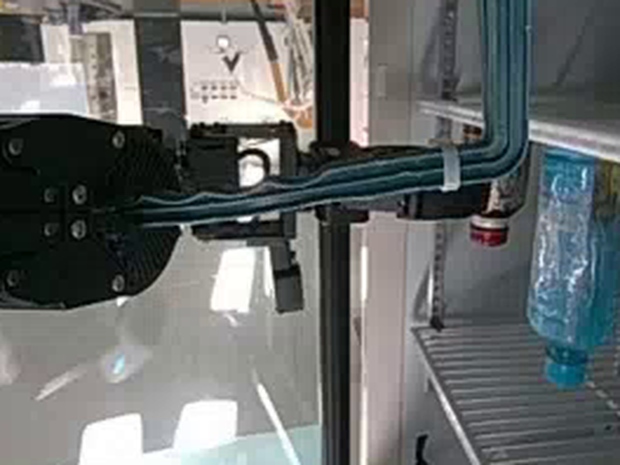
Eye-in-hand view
What is the distance between the camera and the spot at column 41, row 369? Give it in inches. Round it.
=> 26 inches
How far is the spot at column 41, row 369 from the spot at column 468, row 435? Give it in inches. Round it.
=> 21 inches
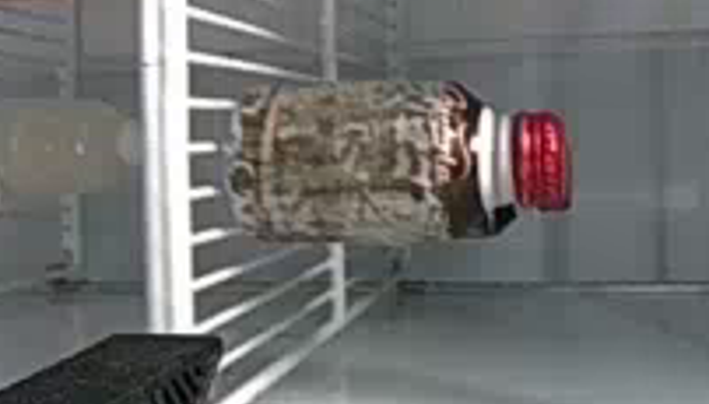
What is the distance between the camera and the spot at column 57, row 296? Give it in inches. Round it.
=> 25 inches
How far is the spot at column 615, row 121 from the spot at column 57, row 296? Give it in inches. Round it.
=> 17 inches
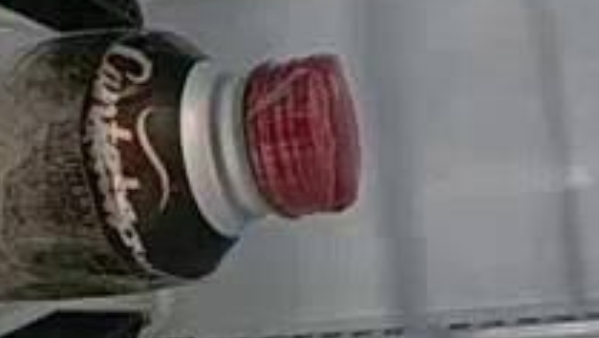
What is the distance between the camera and the spot at column 110, row 287? Give it in inches. Round it.
=> 6 inches
How far is the spot at column 540, row 44 from the spot at column 382, row 164? Give it in inches. Round it.
=> 4 inches
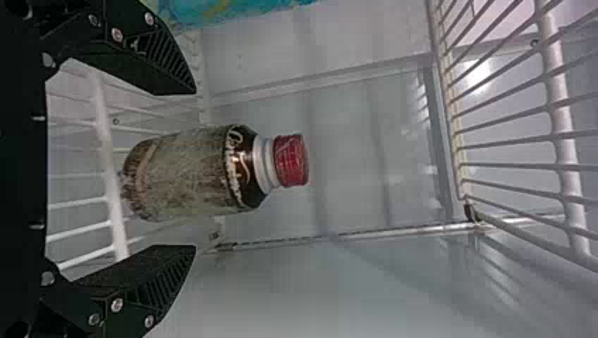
What is the distance between the camera and the spot at column 416, row 99? Give it in inches. Round it.
=> 14 inches
How far is the spot at column 147, row 34 from the spot at column 164, row 165? Give it in inches. Round it.
=> 4 inches
